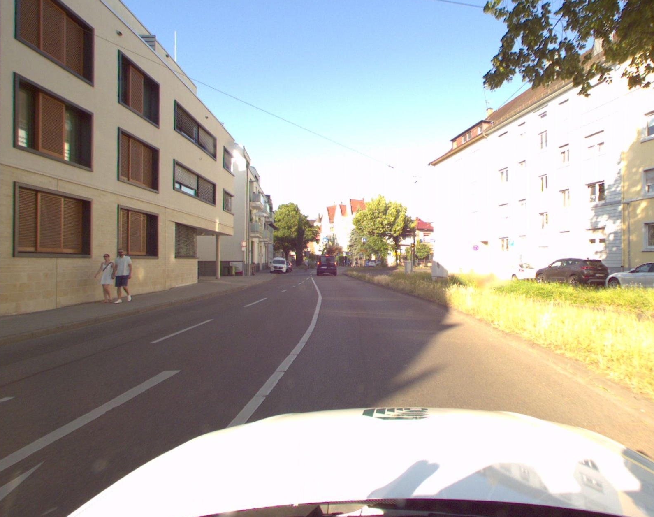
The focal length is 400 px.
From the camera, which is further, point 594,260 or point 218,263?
point 218,263

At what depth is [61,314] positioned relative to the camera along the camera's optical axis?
1306cm

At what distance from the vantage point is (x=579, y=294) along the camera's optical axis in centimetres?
1250

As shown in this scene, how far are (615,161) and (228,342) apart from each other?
962 inches

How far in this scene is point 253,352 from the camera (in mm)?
7099

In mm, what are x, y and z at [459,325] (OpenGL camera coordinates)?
(2995, -1492, -8530)

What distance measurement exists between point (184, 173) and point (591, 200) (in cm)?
2498

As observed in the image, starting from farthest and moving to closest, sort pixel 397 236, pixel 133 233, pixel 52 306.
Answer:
1. pixel 397 236
2. pixel 133 233
3. pixel 52 306

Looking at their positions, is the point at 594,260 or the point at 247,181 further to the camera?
the point at 247,181

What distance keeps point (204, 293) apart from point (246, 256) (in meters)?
18.3

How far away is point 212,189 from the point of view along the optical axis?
2787 centimetres

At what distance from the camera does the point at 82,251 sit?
15514 mm

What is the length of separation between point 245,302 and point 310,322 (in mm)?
6732

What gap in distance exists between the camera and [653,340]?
527cm

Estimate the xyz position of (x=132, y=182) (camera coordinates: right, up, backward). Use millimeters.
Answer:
(-7911, 3130, -18269)

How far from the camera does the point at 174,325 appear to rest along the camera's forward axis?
35.9 ft

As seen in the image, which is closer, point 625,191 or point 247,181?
point 625,191

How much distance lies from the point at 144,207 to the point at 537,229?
26.0 m

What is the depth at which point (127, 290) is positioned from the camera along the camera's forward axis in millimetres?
15655

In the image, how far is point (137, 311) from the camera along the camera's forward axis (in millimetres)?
13782

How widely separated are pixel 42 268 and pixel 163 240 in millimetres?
7098

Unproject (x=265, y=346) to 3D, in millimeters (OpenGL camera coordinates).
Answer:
(-1033, -1583, -7525)

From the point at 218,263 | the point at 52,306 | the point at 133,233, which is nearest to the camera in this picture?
the point at 52,306
